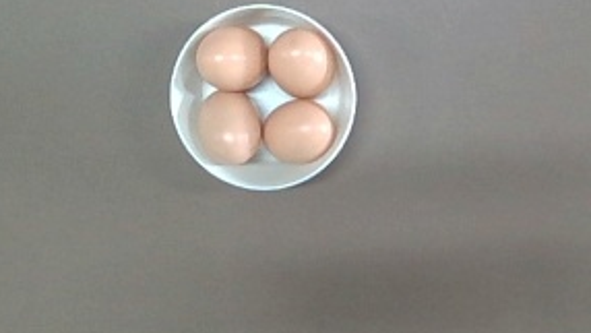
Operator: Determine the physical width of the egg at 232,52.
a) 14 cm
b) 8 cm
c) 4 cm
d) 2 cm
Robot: c) 4 cm
